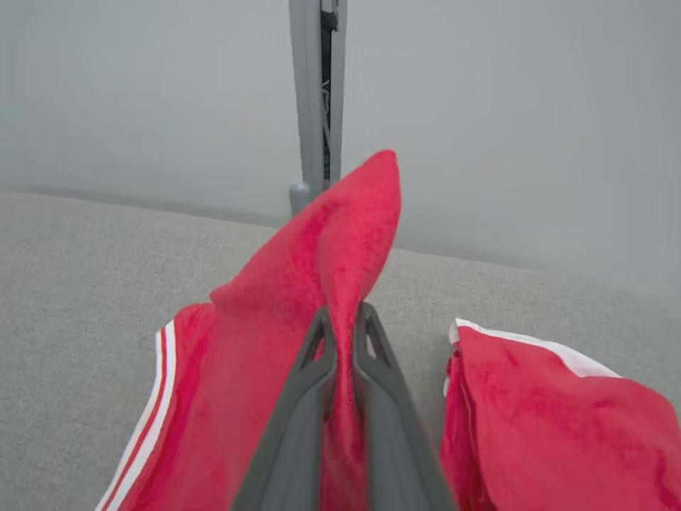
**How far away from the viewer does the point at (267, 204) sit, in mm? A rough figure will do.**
roughly 673 millimetres

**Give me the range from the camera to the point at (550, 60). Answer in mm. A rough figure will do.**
roughly 426 millimetres

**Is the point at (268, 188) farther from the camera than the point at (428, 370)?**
yes

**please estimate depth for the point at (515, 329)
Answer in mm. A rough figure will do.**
roughly 288 millimetres

